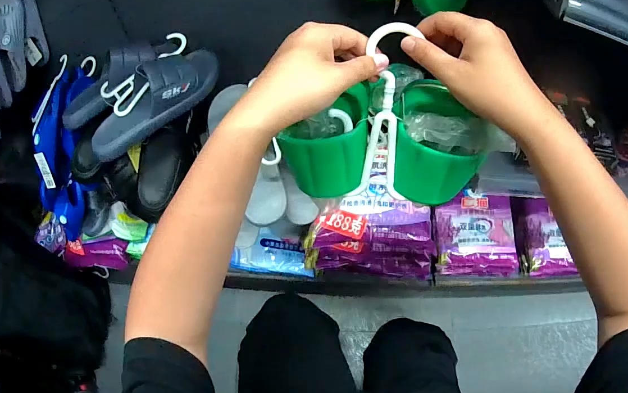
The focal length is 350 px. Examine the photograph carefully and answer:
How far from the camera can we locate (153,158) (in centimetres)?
62.1

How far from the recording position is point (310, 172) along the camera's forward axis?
0.357 metres

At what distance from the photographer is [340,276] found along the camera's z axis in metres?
0.812

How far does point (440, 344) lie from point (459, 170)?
481mm

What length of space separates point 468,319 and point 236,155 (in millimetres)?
877

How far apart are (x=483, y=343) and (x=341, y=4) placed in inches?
36.00

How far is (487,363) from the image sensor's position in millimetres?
799

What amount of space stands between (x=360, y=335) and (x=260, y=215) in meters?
0.474

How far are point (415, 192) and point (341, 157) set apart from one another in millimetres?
92

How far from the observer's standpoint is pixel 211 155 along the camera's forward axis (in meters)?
0.244

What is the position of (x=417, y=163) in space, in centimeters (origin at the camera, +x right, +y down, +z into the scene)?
(10.2, -3.4, 33.2)

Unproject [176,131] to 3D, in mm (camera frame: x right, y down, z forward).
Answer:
(-268, -126, 620)

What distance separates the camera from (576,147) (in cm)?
20.3

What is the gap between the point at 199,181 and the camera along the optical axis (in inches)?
9.62

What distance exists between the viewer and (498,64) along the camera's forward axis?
8.39 inches

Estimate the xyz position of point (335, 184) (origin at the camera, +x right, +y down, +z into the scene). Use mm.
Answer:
(23, -13, 368)

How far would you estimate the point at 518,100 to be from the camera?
0.694 feet

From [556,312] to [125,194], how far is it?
1227 mm
